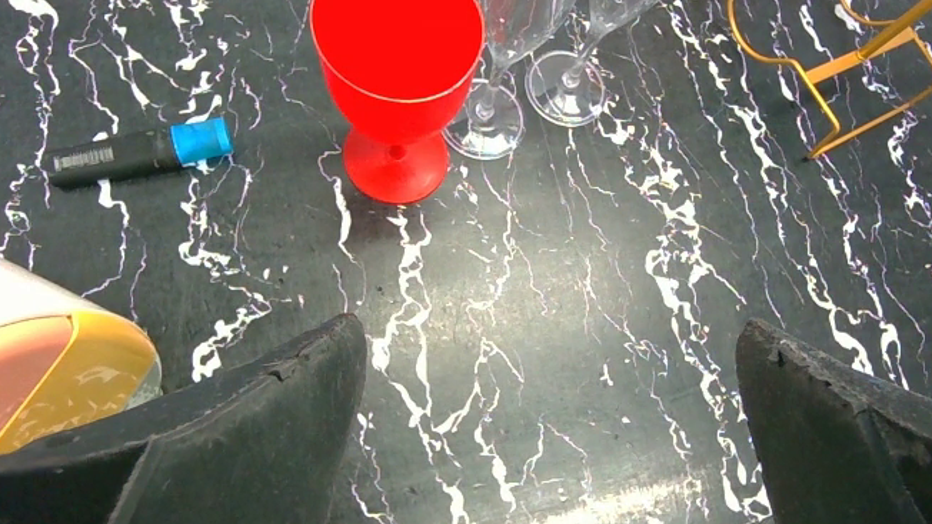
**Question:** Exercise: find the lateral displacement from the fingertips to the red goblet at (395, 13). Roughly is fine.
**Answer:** 9 cm left.

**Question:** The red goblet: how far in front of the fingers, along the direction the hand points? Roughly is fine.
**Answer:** Roughly 23 cm.

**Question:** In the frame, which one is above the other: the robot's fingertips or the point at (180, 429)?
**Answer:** The robot's fingertips.

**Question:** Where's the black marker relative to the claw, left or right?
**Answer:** Left.

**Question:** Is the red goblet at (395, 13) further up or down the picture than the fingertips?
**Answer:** Up.

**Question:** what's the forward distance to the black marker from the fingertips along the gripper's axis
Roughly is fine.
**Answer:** Roughly 23 cm.

